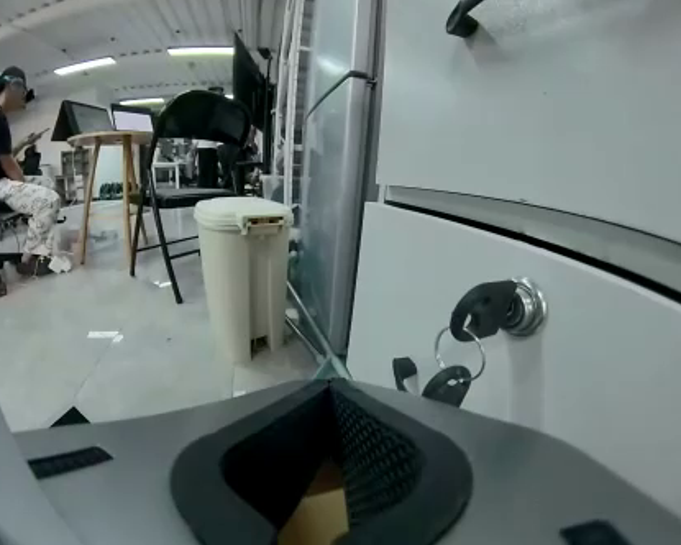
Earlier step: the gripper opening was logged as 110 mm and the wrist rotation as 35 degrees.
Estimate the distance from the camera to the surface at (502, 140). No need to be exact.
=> Approx. 3 inches.
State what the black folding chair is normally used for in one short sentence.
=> It is normally used for sitting on.
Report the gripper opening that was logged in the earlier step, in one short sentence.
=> The gripper opening was logged as 110 mm.
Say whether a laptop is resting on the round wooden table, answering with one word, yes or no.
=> Yes
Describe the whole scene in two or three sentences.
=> The view shows an indoor workspace with a shiny tiled floor and bright ceiling lights. A light-coloured cabinet with a key in its lock is close by on the right, and a cream bin stands near a black folding chair. Further back on the left, a person sits near a round wooden table with laptops on it.
